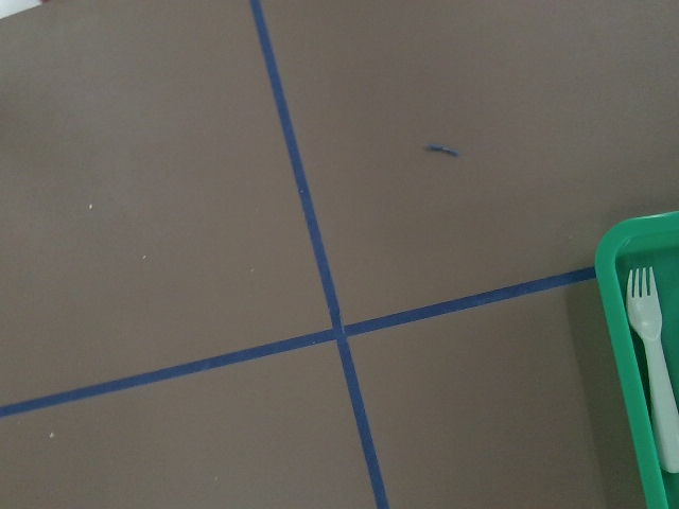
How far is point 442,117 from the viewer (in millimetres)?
436

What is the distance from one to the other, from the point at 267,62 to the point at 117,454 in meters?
0.385

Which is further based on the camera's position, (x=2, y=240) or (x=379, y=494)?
(x=2, y=240)

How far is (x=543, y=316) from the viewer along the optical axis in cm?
41.7

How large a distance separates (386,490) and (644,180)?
33.9cm

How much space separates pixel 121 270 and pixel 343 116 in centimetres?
25.0

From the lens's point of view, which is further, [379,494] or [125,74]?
[125,74]

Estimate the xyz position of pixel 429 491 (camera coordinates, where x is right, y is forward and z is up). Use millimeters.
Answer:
(76, 419, -200)

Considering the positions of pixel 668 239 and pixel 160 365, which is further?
pixel 160 365

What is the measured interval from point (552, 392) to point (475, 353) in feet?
0.230

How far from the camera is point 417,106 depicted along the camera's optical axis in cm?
43.9

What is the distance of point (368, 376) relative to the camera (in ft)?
1.404

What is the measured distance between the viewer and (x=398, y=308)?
1.408ft

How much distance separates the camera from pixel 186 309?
44.9 centimetres

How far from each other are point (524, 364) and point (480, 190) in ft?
0.503

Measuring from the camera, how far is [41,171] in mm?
476

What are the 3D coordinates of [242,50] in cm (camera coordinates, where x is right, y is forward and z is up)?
(-9.2, 46.5, 19.5)

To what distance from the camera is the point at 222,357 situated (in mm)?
441

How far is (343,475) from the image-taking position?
42.7 centimetres

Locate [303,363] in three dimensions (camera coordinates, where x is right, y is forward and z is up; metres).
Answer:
(-0.031, 0.436, -0.094)

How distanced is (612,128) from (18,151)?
551 millimetres
